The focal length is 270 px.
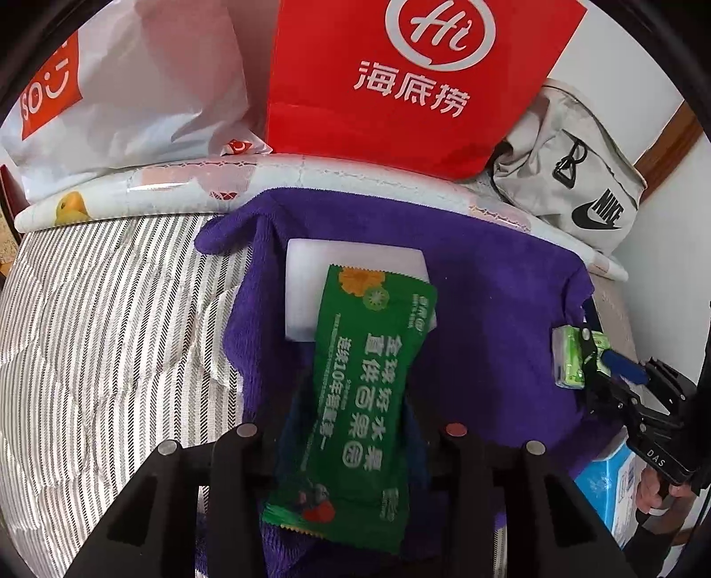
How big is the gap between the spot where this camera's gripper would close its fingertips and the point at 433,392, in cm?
6.0

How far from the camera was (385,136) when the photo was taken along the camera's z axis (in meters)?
0.204

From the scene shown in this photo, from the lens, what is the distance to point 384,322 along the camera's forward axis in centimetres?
11.7

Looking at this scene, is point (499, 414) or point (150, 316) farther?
point (499, 414)

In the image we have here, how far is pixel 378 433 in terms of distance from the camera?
0.098 m

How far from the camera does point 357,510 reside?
0.082m

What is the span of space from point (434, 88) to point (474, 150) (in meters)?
0.083

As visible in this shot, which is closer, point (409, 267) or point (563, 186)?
point (409, 267)

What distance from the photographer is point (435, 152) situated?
0.717 feet

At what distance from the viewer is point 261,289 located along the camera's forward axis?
0.404 ft

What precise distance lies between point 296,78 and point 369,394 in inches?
8.64

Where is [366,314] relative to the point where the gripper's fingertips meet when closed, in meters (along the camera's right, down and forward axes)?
(0.007, -0.032, -0.012)

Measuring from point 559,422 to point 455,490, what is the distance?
0.200 metres

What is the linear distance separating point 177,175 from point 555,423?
1.131 ft

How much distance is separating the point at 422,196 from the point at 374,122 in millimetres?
84

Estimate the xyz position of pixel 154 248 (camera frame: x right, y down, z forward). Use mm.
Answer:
(-136, -42, 150)

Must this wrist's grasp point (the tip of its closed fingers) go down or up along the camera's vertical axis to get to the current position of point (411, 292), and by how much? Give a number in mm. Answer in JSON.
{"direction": "up", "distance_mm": 42}

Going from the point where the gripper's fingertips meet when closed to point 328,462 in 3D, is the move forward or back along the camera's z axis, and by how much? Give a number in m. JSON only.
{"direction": "back", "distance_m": 0.038}

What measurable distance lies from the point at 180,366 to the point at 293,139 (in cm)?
20.2

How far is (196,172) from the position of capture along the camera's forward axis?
142 mm

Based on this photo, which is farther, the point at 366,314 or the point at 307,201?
the point at 307,201

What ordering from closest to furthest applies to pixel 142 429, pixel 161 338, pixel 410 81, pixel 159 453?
pixel 159 453 → pixel 142 429 → pixel 161 338 → pixel 410 81

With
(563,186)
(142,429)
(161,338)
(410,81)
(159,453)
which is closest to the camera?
(159,453)

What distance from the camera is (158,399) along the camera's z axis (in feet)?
0.388

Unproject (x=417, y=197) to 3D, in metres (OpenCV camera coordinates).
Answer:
(0.047, -0.079, 0.178)

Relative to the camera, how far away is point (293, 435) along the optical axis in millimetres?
88

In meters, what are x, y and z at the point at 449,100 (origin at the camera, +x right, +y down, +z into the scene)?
(0.082, -0.173, 0.167)
